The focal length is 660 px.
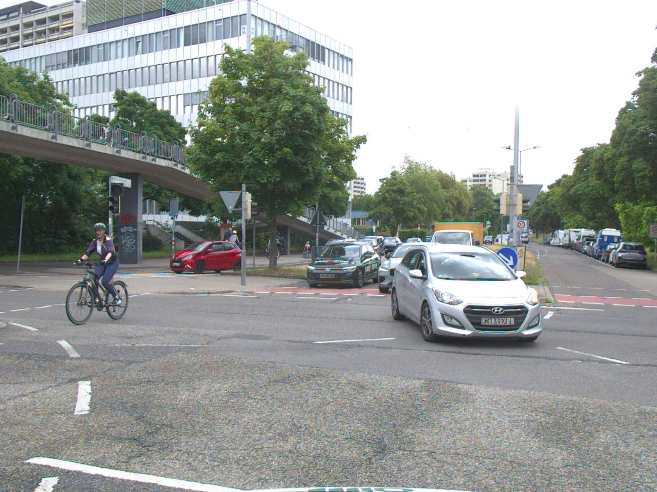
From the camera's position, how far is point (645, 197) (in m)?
43.5

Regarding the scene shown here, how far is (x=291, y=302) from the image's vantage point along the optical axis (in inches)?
651

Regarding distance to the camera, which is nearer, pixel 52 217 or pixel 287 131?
pixel 287 131

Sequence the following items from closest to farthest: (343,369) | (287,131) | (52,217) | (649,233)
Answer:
(343,369), (287,131), (52,217), (649,233)

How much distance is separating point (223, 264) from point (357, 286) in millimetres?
10078

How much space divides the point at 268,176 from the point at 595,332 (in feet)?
50.7

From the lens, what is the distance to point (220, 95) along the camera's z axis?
25941 millimetres

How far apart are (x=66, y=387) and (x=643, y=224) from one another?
4738cm

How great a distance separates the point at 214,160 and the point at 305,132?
4.04m

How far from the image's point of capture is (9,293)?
61.5 ft

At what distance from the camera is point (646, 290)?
21696mm

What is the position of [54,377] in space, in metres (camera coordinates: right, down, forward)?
(-3.02, 1.38, 7.29)

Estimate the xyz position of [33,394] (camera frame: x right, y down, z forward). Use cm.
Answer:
(-290, 139, 651)

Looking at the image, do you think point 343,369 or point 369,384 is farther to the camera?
point 343,369

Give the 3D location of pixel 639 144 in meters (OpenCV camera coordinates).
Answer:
(17.03, -5.29, 36.41)

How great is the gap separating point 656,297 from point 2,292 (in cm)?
1882

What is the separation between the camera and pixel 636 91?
135 ft

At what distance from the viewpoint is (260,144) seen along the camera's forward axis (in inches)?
970

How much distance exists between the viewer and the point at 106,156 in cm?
3094

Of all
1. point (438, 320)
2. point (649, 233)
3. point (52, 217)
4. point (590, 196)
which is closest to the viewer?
point (438, 320)

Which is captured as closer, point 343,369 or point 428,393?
point 428,393

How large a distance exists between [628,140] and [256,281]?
78.0 ft

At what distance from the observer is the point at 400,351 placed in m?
9.37
